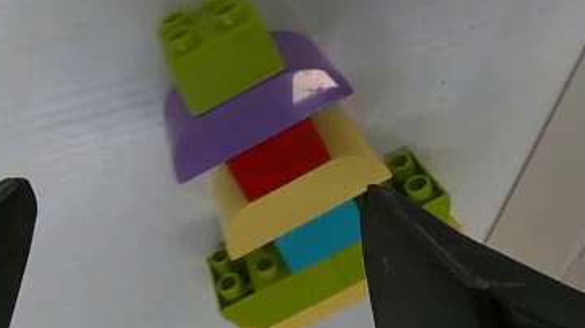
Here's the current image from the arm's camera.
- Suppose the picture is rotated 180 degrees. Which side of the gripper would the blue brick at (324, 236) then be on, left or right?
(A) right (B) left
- B
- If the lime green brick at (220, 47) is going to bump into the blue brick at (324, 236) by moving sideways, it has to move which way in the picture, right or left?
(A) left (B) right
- B
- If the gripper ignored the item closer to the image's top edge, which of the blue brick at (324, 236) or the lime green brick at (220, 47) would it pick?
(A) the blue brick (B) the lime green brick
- A
